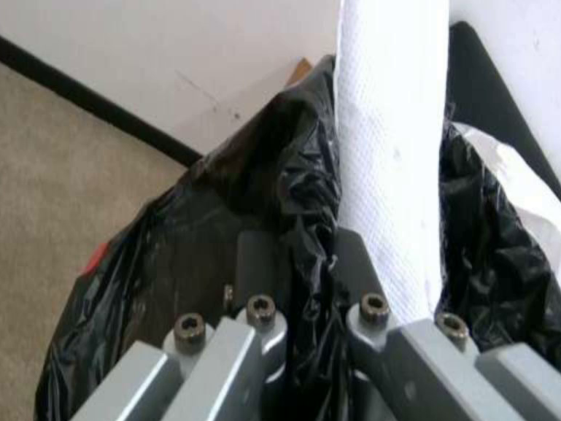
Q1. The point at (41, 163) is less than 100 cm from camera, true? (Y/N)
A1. Y

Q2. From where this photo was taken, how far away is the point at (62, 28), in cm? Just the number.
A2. 85.9

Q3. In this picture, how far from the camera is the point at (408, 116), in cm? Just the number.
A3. 17.3

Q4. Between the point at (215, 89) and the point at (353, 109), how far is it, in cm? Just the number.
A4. 96.6

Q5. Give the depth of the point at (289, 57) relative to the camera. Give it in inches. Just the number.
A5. 43.6

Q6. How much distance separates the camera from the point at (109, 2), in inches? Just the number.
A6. 34.3

